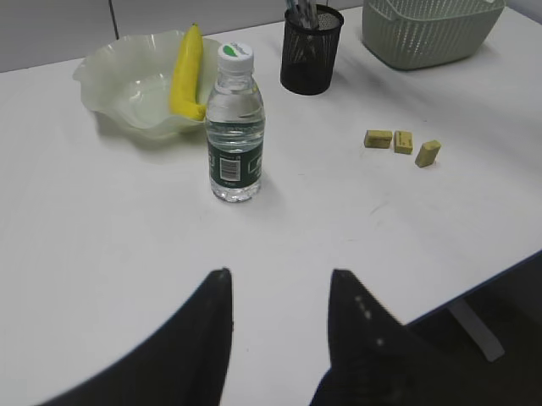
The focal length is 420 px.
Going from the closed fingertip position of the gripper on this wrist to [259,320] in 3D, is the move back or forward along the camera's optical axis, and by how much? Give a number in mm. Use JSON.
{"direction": "forward", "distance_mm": 254}

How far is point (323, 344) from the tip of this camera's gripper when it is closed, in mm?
266

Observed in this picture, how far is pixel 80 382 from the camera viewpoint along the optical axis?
1.079 ft

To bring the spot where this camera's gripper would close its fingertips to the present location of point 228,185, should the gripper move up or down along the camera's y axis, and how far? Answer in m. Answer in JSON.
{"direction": "up", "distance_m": 0.037}

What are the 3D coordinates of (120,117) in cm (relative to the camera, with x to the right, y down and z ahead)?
(-17.9, -8.4, 49.9)

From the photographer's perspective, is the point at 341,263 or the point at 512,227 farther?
the point at 512,227

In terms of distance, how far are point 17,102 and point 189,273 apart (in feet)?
1.211

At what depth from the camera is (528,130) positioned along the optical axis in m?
0.590

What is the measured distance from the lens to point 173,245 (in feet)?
1.389

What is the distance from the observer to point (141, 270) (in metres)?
0.401

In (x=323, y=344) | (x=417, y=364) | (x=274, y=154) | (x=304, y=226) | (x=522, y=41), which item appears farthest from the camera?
(x=522, y=41)

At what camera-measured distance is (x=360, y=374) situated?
0.281ft

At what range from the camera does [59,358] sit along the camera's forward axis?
13.42 inches

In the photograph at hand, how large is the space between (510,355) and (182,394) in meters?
1.267

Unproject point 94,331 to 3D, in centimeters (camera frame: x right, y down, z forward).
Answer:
(-15.1, 12.3, 35.8)

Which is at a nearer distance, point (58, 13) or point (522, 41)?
point (58, 13)

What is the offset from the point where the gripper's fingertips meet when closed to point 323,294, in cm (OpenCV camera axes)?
(4.7, 6.7, 27.5)

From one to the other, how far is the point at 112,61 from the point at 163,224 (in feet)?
0.898

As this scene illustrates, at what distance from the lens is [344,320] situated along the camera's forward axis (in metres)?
0.099

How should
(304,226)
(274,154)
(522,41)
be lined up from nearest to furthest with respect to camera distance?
1. (304,226)
2. (274,154)
3. (522,41)

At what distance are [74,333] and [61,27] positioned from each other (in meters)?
0.464

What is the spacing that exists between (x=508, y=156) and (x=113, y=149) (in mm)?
506

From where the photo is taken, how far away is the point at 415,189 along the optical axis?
0.498 metres

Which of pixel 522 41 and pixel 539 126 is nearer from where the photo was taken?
pixel 539 126

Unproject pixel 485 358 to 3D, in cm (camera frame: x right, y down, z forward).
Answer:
(54.9, 43.8, 107.6)

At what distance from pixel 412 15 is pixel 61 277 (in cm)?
71.1

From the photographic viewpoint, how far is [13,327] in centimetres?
35.6
